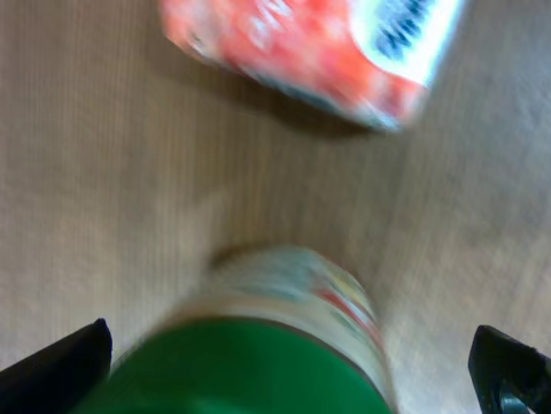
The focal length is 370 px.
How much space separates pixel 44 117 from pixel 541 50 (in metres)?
0.17

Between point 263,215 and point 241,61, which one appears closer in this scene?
point 241,61

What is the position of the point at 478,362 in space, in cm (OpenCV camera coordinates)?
(5.0, 3.8, 8.9)

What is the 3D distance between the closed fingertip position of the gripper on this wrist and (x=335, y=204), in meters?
0.05

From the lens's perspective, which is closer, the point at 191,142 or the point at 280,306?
the point at 280,306

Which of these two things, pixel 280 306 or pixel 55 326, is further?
pixel 55 326

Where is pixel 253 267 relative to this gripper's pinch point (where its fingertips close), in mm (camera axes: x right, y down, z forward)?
(-10, -17, 15)

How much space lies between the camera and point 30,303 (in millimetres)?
152

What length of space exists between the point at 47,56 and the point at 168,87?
0.153 ft

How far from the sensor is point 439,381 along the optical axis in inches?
5.02

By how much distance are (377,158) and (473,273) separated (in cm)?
5.0

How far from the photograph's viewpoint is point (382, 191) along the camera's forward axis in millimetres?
122

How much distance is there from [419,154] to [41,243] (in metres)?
0.14

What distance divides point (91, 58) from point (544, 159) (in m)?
0.15

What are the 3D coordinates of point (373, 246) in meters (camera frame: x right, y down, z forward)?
(0.033, 0.013, 0.125)

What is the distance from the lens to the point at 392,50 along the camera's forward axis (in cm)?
8.9

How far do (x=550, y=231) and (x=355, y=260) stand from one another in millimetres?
62

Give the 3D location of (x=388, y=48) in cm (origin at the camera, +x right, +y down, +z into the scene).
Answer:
(2.8, -3.8, 8.9)

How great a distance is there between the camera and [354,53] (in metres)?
0.09

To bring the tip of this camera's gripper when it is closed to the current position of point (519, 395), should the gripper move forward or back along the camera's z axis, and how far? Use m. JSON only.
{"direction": "back", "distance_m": 0.022}

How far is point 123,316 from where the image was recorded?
0.14 m

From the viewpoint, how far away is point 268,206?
129 millimetres

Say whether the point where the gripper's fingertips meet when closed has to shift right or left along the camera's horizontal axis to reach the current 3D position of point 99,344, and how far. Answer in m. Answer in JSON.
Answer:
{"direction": "left", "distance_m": 0.047}

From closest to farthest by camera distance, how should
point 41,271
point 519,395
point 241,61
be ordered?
point 519,395, point 241,61, point 41,271

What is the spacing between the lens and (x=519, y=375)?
73 millimetres

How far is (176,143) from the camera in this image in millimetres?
131

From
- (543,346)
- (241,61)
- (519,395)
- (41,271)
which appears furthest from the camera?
(41,271)
